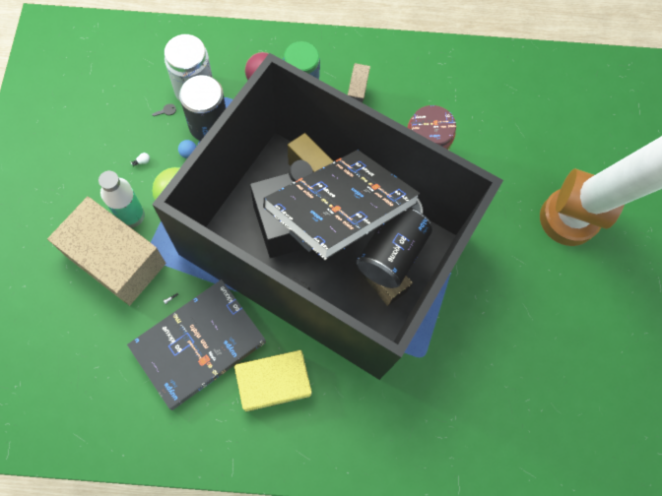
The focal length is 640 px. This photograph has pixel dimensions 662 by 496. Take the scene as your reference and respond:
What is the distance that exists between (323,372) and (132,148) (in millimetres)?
533

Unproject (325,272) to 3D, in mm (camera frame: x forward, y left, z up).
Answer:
(1089, 10, -41)

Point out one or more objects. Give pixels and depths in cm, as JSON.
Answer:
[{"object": "box", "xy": [107, 250], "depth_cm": 99.6}, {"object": "sponge", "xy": [273, 381], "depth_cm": 98.6}, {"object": "can", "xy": [394, 248], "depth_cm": 93.2}, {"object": "book", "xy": [196, 344], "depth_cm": 101.1}]

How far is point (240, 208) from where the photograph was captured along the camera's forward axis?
111.9cm

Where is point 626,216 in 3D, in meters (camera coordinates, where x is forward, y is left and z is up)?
(1.160, -0.525, 0.057)

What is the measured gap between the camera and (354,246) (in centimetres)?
110.7

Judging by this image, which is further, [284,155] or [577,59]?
[577,59]

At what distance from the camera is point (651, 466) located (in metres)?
1.018

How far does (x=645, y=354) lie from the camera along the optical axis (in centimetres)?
107.7

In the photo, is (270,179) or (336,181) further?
(270,179)

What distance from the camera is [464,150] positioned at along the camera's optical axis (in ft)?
3.890

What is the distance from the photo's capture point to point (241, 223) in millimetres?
1109

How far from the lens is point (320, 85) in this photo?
3.145 feet

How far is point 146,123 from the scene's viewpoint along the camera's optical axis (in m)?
1.168

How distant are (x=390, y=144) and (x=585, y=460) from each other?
58.1cm

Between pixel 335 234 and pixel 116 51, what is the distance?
2.160 ft

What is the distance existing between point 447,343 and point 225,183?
1.505 feet

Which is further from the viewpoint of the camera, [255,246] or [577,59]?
[577,59]
